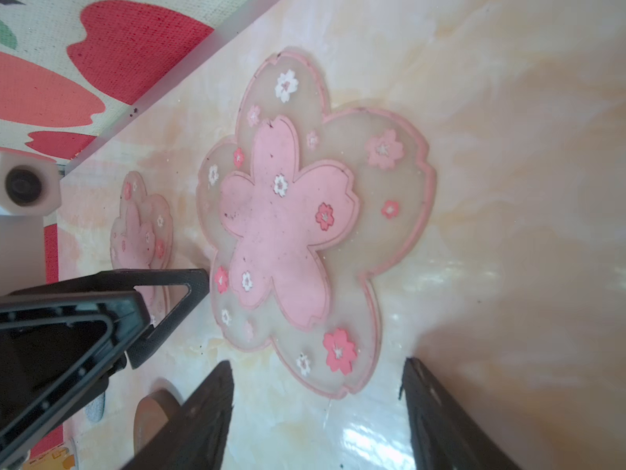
Operator: From the camera, how far is point (541, 93) (centimeters)?
Robot: 7.2 cm
Operator: How far away does point (608, 399) sit from the point where this was shot (centimeters)?
Robot: 6.7 cm
Operator: Is point (111, 104) nearer the camera than point (477, 144) is?
Robot: No
